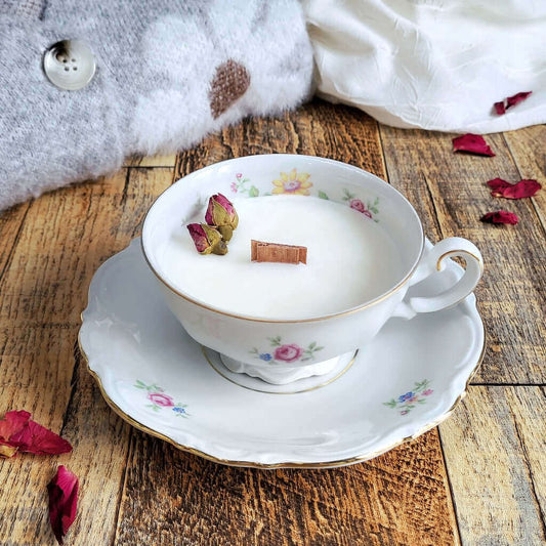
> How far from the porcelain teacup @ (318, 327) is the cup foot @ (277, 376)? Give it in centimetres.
About 3.9 centimetres
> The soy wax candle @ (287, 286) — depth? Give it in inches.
About 15.6 inches
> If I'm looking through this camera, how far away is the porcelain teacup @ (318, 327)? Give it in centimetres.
About 37.5 centimetres
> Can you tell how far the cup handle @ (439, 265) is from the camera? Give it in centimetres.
About 40.7 centimetres
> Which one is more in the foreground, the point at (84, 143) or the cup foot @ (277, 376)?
The cup foot @ (277, 376)
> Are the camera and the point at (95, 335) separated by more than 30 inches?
No
